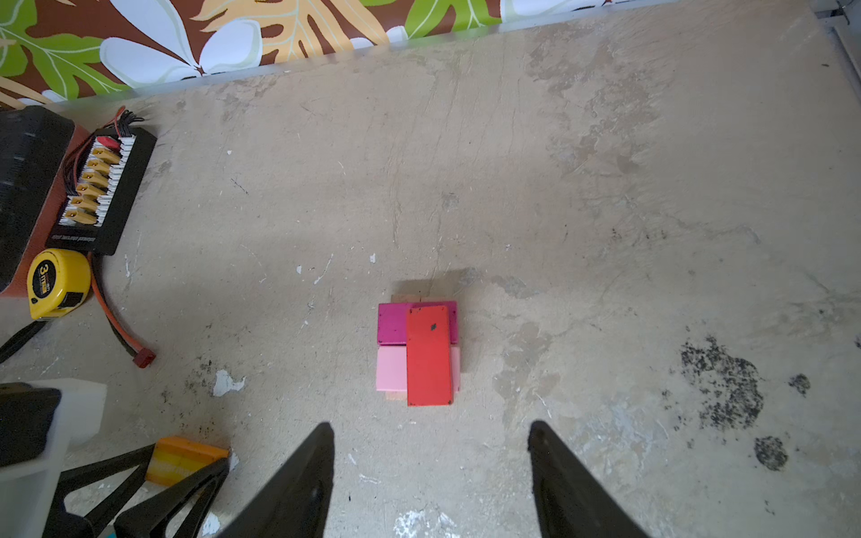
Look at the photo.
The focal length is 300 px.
### so is the magenta block seen at (393, 310) more than 3 inches from the fingertips in a straight line or what?
1: No 2: Yes
2

### Does the red block seen at (428, 363) lie more than 3.3 inches away from the gripper's fingertips in a direct line?
1: Yes 2: No
1

